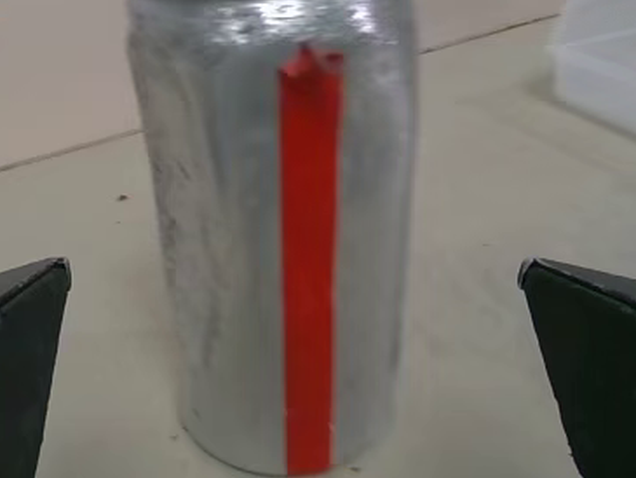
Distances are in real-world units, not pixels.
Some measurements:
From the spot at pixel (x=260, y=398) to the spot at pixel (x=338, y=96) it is 71 mm.
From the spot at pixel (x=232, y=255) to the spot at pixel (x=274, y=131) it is 28 mm.
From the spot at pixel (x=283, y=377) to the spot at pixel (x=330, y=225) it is 38 mm.
